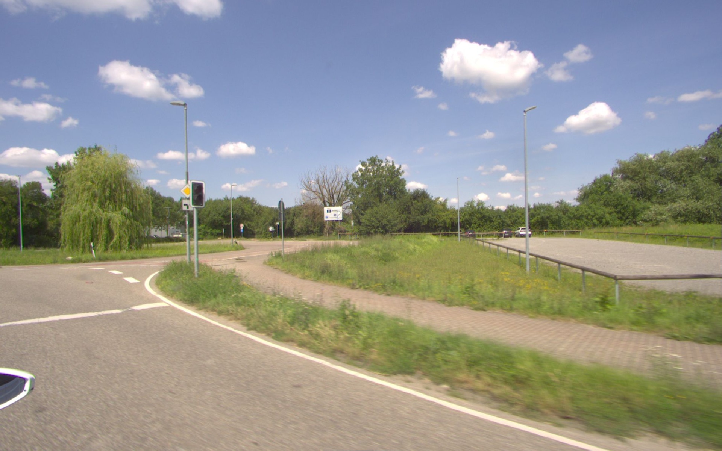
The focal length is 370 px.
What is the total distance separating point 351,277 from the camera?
11.9 m

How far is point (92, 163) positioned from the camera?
32519mm

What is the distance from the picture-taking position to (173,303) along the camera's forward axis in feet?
26.7

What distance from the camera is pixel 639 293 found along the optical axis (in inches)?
522

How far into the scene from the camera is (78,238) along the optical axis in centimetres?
3177

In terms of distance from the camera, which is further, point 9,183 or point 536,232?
point 536,232

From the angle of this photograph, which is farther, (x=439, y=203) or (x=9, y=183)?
(x=439, y=203)

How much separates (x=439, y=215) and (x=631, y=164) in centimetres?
3469

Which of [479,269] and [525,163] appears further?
[479,269]

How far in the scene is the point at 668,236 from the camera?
119 feet

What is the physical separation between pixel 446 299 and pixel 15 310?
8.78 metres

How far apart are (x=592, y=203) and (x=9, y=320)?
7606 centimetres

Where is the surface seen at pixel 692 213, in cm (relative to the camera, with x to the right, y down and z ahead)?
(5063, -274, 5640)

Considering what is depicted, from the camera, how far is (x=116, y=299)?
27.9 ft

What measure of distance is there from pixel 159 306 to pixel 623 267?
22823mm

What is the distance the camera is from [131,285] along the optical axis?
10727mm

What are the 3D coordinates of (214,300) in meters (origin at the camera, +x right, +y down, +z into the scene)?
(-3.08, 1.38, 7.72)

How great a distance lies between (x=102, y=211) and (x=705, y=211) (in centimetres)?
7618

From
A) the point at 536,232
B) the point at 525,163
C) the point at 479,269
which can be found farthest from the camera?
the point at 536,232

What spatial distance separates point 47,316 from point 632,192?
81.0 m

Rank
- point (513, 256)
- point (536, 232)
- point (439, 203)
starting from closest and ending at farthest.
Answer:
1. point (513, 256)
2. point (536, 232)
3. point (439, 203)

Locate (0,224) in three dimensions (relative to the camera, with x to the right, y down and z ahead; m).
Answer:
(-42.11, -0.93, 43.01)

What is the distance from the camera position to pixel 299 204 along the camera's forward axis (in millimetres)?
76259
